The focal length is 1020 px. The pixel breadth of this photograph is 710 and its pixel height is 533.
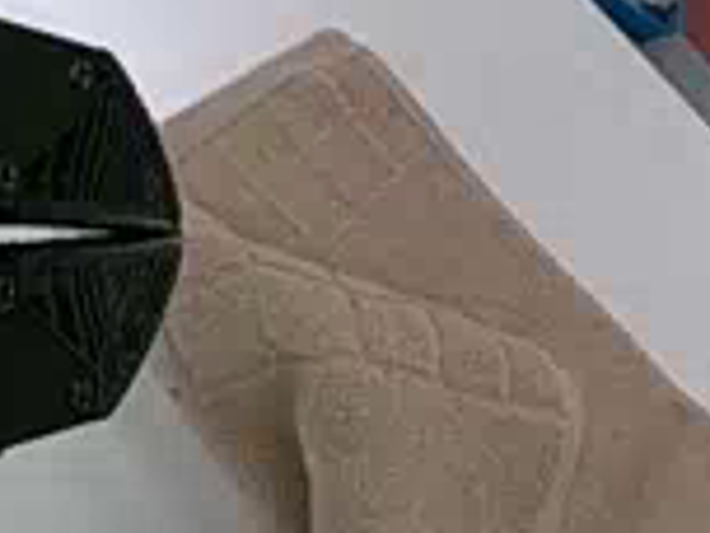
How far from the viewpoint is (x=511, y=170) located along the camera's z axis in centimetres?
45.4

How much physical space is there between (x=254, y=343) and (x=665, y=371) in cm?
20.3

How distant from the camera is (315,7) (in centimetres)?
44.0

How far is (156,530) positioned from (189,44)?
183mm

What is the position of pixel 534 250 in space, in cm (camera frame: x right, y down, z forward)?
(7.8, -0.7, 43.0)

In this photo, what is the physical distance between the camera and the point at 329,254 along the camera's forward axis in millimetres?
384

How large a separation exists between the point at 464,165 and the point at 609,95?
0.126 m

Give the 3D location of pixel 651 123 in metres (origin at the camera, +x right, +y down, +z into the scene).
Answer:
(0.158, -0.076, 0.521)

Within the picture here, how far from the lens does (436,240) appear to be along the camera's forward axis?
409mm

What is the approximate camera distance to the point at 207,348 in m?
0.340

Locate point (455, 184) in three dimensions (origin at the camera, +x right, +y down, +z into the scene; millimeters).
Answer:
(44, -35, 426)

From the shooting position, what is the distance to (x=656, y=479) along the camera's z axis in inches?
15.67

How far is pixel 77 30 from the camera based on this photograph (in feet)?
1.235

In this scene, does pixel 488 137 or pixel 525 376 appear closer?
pixel 525 376

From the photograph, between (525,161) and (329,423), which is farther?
(525,161)

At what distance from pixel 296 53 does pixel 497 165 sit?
102mm

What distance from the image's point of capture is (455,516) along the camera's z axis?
0.334 m

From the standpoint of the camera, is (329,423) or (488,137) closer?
(329,423)

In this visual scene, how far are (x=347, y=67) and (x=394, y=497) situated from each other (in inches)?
7.38

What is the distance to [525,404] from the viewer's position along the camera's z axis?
364 millimetres

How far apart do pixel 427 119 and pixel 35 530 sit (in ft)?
0.746
